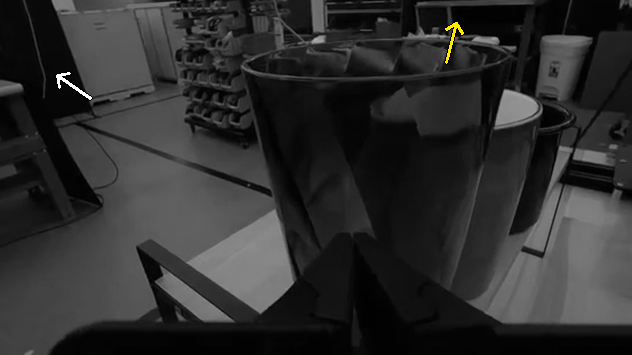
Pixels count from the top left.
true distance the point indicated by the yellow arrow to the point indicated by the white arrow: 3.96 metres
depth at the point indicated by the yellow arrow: 3.49 metres
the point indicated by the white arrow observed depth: 3.79 metres
